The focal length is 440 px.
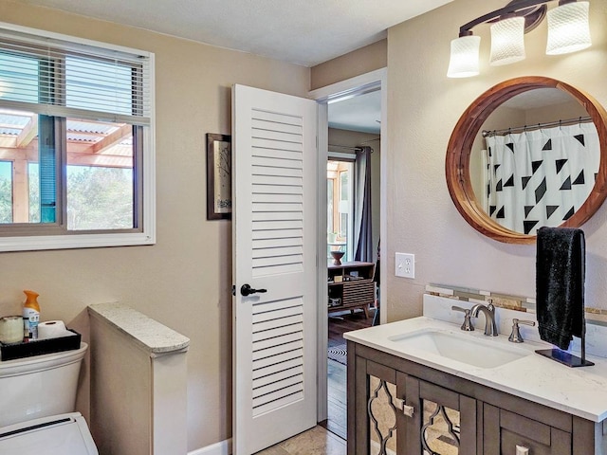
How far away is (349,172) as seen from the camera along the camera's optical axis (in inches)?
246

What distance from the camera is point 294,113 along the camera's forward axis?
268 cm

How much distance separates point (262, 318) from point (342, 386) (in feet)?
4.47

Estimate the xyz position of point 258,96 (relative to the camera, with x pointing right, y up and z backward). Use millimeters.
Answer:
(-260, 758, -2518)

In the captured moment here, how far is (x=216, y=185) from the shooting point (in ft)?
8.30

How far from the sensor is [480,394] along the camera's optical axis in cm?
134

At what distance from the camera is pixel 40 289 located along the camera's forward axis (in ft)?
6.56

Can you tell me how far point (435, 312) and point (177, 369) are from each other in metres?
1.19

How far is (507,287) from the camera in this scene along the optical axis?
1800mm

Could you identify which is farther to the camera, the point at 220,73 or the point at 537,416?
the point at 220,73

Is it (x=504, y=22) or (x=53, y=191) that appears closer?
(x=504, y=22)

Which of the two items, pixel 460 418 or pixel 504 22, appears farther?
pixel 504 22

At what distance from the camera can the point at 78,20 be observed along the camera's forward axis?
6.83ft

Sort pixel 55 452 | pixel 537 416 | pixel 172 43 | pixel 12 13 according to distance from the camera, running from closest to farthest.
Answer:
1. pixel 537 416
2. pixel 55 452
3. pixel 12 13
4. pixel 172 43

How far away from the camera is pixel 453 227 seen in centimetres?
200

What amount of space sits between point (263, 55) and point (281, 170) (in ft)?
2.36

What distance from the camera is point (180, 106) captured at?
7.84 ft

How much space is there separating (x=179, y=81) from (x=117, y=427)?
173 centimetres

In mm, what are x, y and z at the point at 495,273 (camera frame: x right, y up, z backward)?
(811, -194, -1841)

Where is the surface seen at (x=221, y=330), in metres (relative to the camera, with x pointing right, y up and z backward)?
(-0.48, -0.61, -2.58)

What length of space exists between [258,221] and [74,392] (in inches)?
48.5

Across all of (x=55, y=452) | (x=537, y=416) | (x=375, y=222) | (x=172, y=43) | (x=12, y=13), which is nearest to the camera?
(x=537, y=416)

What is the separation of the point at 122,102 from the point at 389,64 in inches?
54.7
